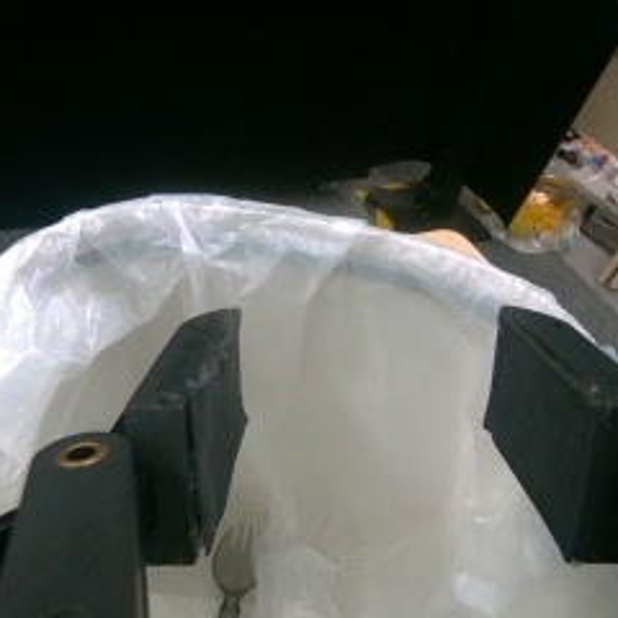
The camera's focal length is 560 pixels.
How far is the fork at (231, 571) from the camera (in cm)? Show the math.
Real size ≈ 2.2 cm
Opposite edges: (212, 573), (253, 569)
Apparent size = √((253 − 212)² + (573 − 569)²) = 41 px
Depth = focal length × real size ÷ apparent size = 560 × 2.2 ÷ 41 = 30.0 cm
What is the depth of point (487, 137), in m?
1.425
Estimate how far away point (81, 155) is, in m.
1.185
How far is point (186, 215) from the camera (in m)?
0.197
